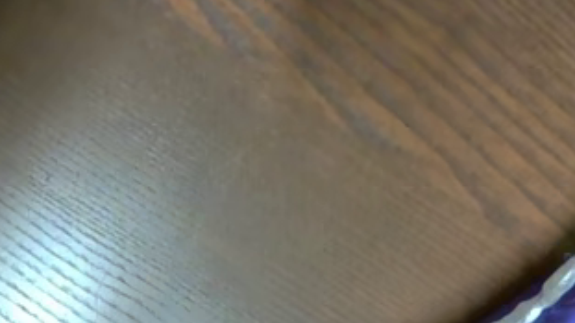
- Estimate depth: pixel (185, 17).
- 11.6 in.
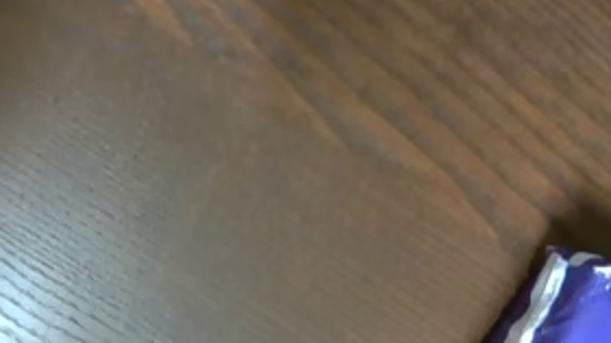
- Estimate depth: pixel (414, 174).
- 12.5 in.
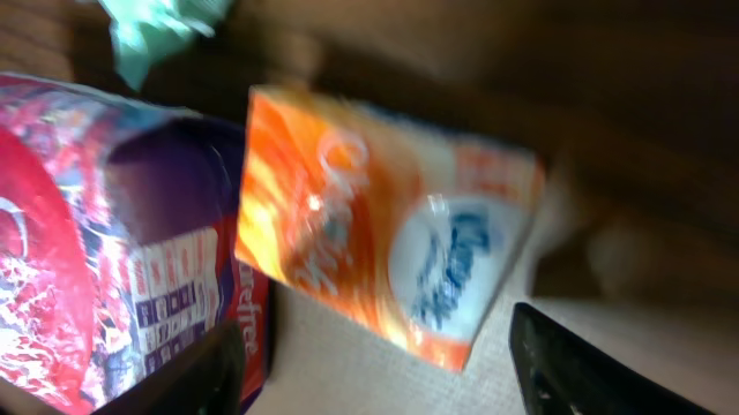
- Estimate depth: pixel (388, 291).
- 3.5 in.
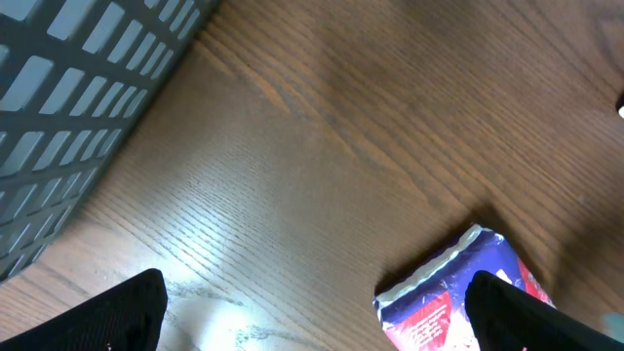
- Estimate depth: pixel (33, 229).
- 8.5 in.
